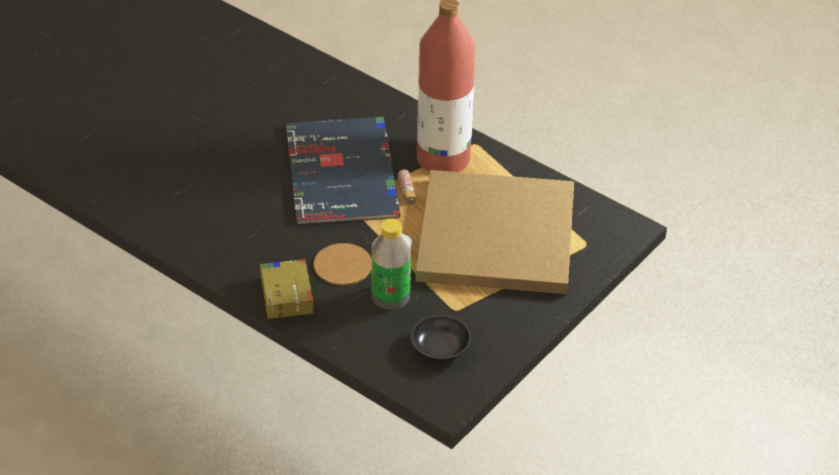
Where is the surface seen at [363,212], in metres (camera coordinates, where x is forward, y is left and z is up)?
(2.978, 0.089, 0.040)

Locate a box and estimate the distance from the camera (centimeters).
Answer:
(286, 289), 282.1 centimeters

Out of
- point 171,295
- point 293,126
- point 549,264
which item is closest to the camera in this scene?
point 549,264

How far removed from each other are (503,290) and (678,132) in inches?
52.13

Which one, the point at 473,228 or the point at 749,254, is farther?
the point at 749,254

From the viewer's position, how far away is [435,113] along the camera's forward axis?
9.762 feet

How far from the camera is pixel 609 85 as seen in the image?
419.5 cm

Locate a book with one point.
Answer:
(341, 170)

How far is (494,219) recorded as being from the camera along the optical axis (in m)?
2.951

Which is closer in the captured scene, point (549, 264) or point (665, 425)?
point (549, 264)

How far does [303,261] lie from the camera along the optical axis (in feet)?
9.400

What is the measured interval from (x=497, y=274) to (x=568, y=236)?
0.471 feet

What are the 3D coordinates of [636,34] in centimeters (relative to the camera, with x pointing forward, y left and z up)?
(433.5, -50.1, 46.9)

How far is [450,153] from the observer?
3.031 m

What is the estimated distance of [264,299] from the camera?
2844 mm

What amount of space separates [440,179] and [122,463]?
2.756ft

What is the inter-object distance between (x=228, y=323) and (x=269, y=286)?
0.832 m

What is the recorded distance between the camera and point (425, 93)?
2.963 m

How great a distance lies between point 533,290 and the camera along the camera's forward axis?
9.404 feet
